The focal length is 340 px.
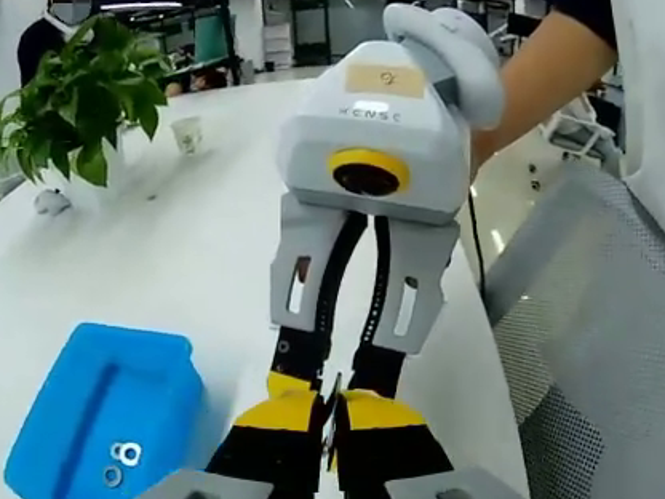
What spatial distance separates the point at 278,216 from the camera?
1.497ft

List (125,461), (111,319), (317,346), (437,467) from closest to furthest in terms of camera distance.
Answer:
(437,467), (317,346), (125,461), (111,319)

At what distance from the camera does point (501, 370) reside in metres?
0.244

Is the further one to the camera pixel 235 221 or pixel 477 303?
pixel 235 221

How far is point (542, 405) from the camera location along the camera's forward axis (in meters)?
0.220

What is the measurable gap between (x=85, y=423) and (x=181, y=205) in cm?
37.3

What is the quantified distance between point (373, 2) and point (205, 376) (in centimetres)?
647.5

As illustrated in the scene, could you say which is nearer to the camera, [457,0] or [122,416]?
[122,416]

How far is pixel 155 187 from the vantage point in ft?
1.863

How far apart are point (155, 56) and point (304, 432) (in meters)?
0.635

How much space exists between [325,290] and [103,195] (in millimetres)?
578

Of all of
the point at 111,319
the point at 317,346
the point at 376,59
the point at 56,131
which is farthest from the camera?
the point at 56,131

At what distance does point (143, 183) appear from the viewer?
23.28 inches

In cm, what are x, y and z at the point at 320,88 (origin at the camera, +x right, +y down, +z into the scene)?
(-0.4, -5.1, 9.9)

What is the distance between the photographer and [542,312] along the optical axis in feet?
0.837

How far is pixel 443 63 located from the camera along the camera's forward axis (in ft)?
0.339

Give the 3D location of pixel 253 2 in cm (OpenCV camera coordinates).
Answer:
(-141.9, -447.3, 481.1)

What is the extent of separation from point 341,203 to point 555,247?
221mm

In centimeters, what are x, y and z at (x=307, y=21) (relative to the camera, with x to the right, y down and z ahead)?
(-43.3, -413.2, 512.3)

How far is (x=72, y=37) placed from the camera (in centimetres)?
34.2

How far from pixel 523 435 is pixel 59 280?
0.571 metres

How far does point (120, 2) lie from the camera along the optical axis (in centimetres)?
334.2
